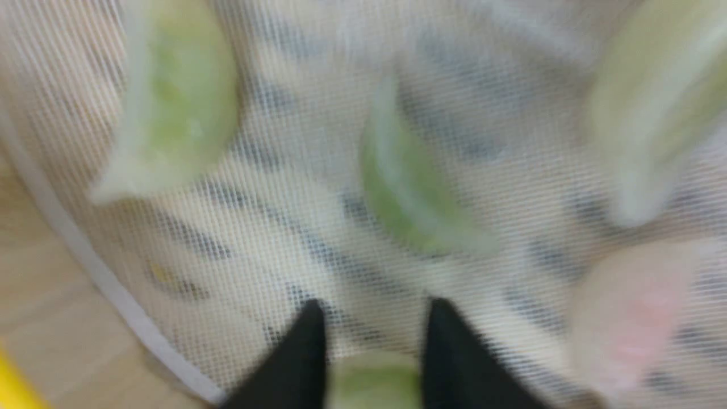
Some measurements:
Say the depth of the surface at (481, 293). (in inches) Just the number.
5.3
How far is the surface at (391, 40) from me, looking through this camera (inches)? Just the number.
4.8
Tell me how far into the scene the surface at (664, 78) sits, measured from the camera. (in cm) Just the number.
9.7
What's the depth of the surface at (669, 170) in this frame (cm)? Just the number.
10.6
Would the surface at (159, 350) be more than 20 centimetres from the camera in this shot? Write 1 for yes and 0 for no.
0
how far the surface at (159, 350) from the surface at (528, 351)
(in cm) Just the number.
10.0
